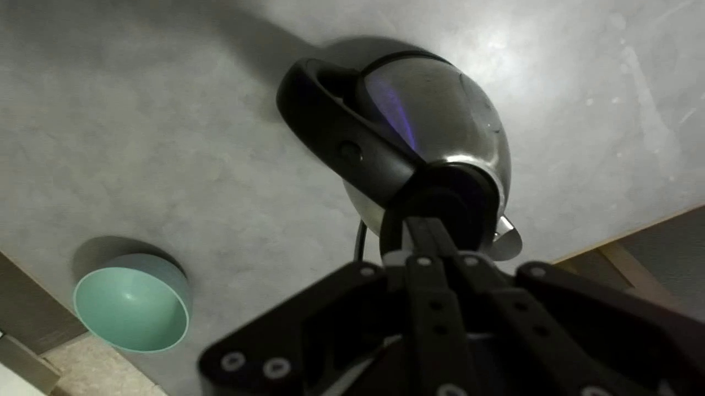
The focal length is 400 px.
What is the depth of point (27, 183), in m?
0.52
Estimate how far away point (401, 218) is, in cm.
25.7
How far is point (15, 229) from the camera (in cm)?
55.7
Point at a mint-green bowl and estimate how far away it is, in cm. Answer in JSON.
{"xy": [133, 295], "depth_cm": 57.8}
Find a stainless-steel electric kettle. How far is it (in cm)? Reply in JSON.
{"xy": [397, 119], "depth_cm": 30.3}
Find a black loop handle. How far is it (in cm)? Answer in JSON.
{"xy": [336, 132], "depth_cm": 26.2}
